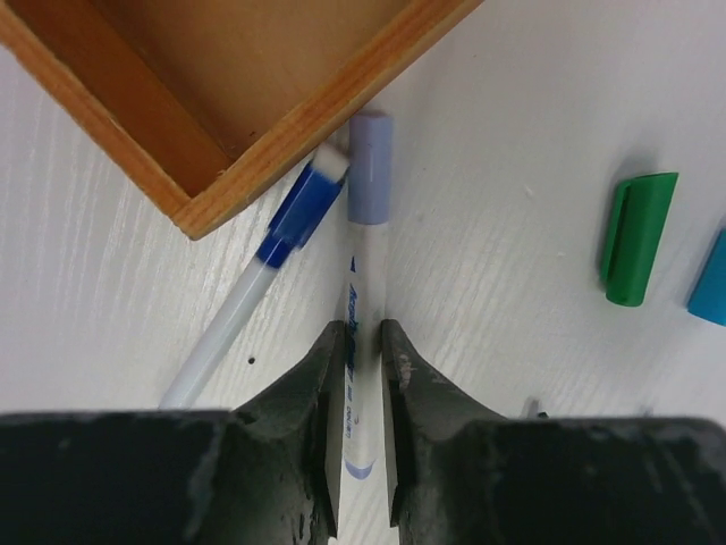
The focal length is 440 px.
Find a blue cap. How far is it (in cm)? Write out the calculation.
Pixel: (371, 127)
Edge pixels: (368, 224), (371, 113)
Size in pixels = sqrt((371 - 368)**2 + (224 - 113)**2) = 111 px
Physical size ~ 3.2 cm
Depth = focal length * physical size / size in pixels = 440 * 3.2 / 111 = 12.7 cm
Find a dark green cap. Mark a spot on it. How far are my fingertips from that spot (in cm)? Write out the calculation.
Where the fingertips would meet: pixel (362, 329), depth ~ 14.9 cm
Dark green cap: pixel (641, 201), depth ~ 13.0 cm
Forward = object depth - fingertip depth = 13.0 - 14.9 = -1.9 cm
Right of the fingertips ~ 8.3 cm
Down from the fingertips ~ -4.0 cm
Straight-line distance = sqrt(forward**2 + right**2 + down**2) = sqrt((-1.9)**2 + 8.3**2 + (-4.0)**2) = 9.4 cm
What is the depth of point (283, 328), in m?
0.148
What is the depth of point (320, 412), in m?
0.078
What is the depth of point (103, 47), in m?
0.104
